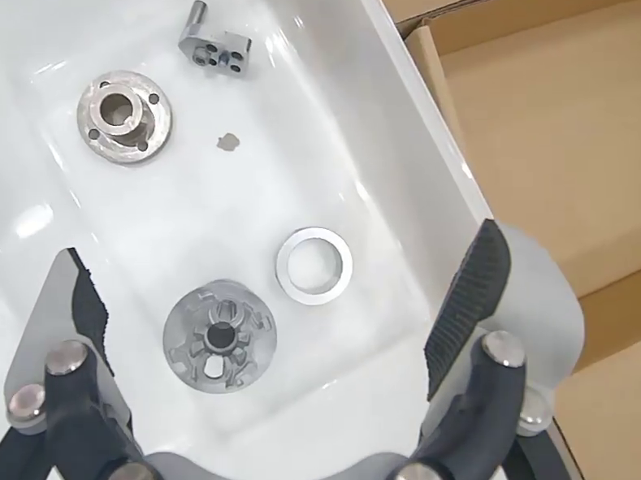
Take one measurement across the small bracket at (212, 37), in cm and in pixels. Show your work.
Physical size ≈ 4.1 cm
Endpoints: (184, 27), (249, 51)
Size in the image = √((249 − 184)² + (51 − 27)²) = 69 px
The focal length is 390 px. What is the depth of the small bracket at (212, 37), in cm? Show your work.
Depth = focal length × physical size / size in the image = 390 × 4.1 / 69 = 23.2 cm
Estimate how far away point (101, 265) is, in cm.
24.4
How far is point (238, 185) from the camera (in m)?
0.25
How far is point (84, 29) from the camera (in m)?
0.24
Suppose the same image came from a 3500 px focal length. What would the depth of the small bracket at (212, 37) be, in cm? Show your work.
Depth = focal length × physical size / size in the image = 3500 × 4.1 / 69 = 208.0 cm
